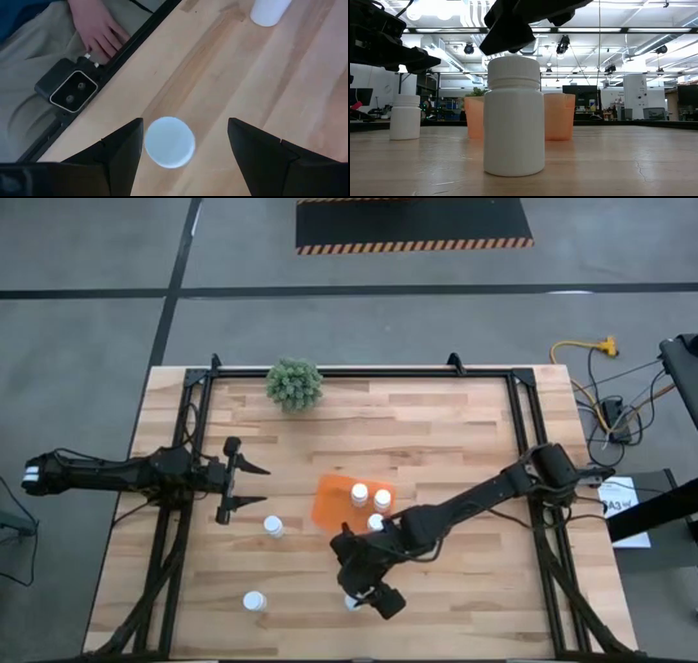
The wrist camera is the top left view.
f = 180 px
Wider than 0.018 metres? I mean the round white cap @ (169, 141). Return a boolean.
True
